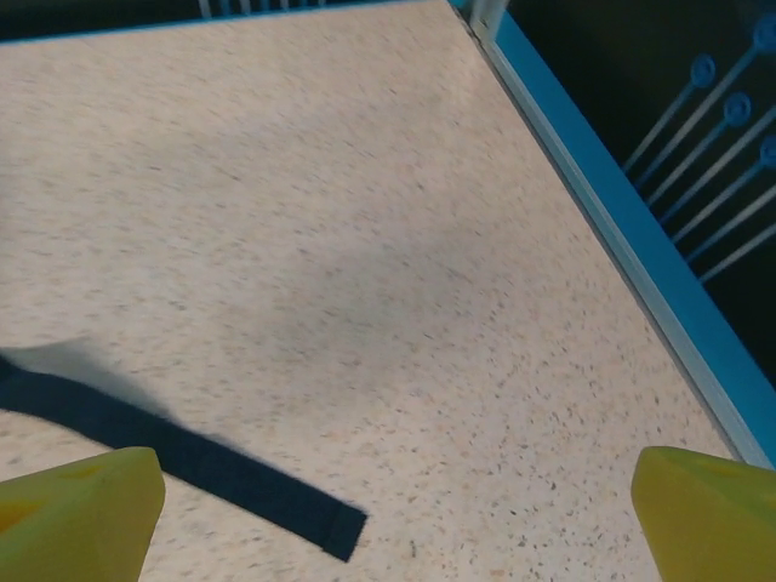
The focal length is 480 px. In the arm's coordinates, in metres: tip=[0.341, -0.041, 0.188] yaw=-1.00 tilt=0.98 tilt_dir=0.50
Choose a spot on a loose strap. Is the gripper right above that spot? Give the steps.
Loose strap: at (182, 455)
Going straight down, the gripper lands at: (360, 529)
Error right in the picture ≈ -0.096 m
Error up in the picture ≈ 0.036 m
Picture right, in the arm's axes = (cos(yaw), sin(yaw)) = (cos(-1.00), sin(-1.00)) = (0.540, -0.841)
Picture up, in the arm's axes = (-sin(yaw), cos(yaw)) = (0.841, 0.540)
Move = error right * picture right + error up * picture up = -0.096 * (0.540, -0.841) + 0.036 * (0.841, 0.540) = (-0.022, 0.100) m
Goal = tip + move = (0.341, -0.041) + (-0.022, 0.100) = (0.319, 0.059) m
Distance to move = sqrt((-0.022)^2 + 0.100^2) = 0.102 m
Lined up (within 0.02 m)? 0.102 >= 0.02, so no
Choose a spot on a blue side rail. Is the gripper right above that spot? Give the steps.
Blue side rail: at (642, 255)
Going straight down, the gripper lands at: (360, 529)
Error right in the picture ≈ 0.210 m
Error up in the picture ≈ 0.188 m
Picture right, in the arm's axes = (cos(yaw), sin(yaw)) = (cos(-1.00), sin(-1.00)) = (0.540, -0.841)
Picture up, in the arm's axes = (-sin(yaw), cos(yaw)) = (0.841, 0.540)
Move = error right * picture right + error up * picture up = 0.210 * (0.540, -0.841) + 0.188 * (0.841, 0.540) = (0.272, -0.075) m
Goal = tip + move = (0.341, -0.041) + (0.272, -0.075) = (0.613, -0.116) m
Distance to move = sqrt(0.272^2 + (-0.075)^2) = 0.282 m
Lined up (within 0.02 m)? 0.282 >= 0.02, so no
